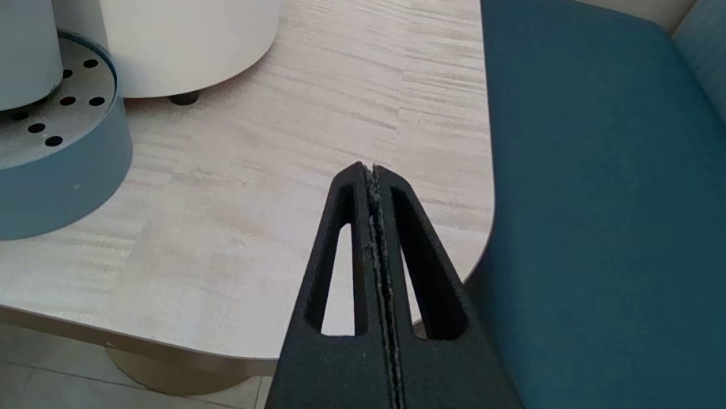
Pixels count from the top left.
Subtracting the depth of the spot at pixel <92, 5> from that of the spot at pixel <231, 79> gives 9.7cm.
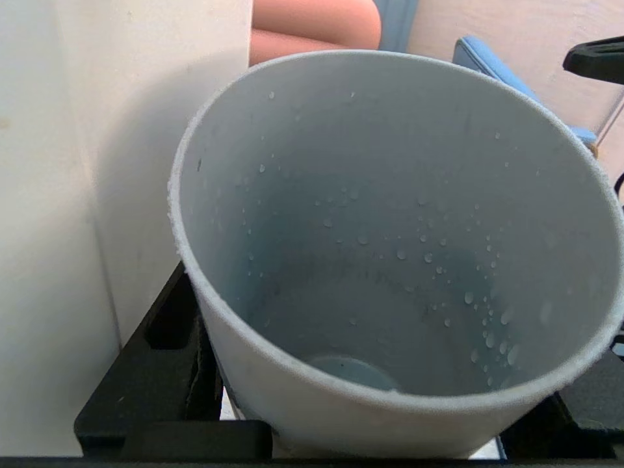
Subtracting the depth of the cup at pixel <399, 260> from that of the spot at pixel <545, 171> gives -4.4cm.
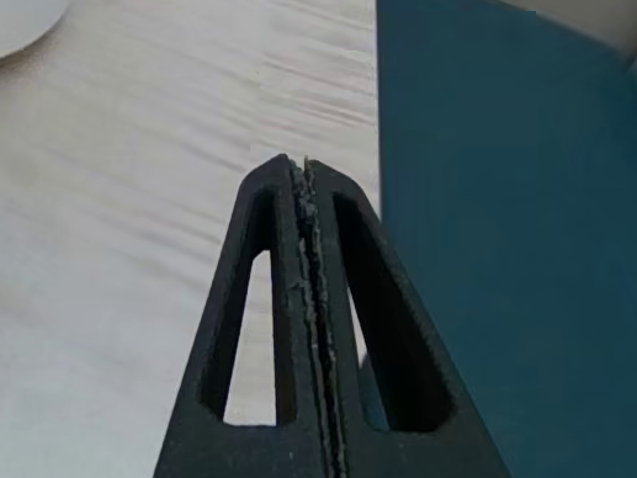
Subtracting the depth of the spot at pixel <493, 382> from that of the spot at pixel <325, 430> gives -68.9cm.
